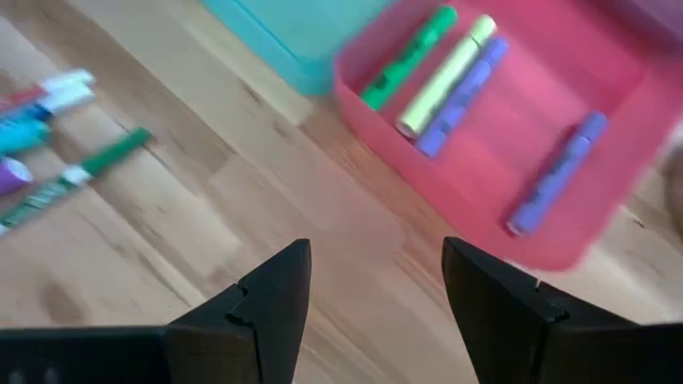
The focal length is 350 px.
For the fingertips to be even with the pink bin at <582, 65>, the arm must advance 22 centimeters.
From the hand's current position, the pink bin is to the right.
In this image, the depth of the green marker at <77, 175> is roughly 23 centimeters.
To point right at the pink bin, the image-frame shift for the gripper is up.
To bring the tool in line with the green marker at <77, 175>, nudge it left.
